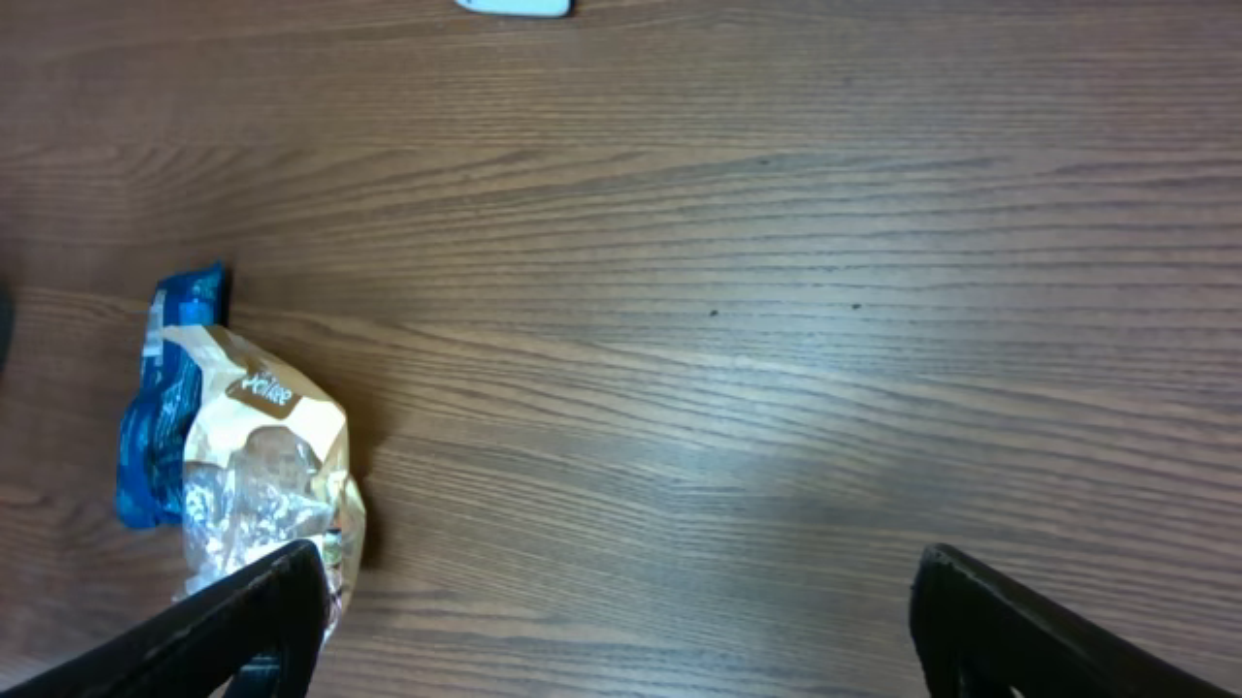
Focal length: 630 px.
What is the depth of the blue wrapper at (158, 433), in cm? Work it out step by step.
Actual size: about 18.3 cm
Edge pixels: (139, 528), (192, 272)
Apparent size = sqrt((192 - 139)^2 + (528 - 272)^2) = 261 px
Distance from the camera = focal length * actual size / apparent size = 630 * 18.3 / 261 = 44.2 cm
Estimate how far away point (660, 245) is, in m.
0.379
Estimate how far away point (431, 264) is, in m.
0.420
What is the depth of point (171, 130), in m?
0.499
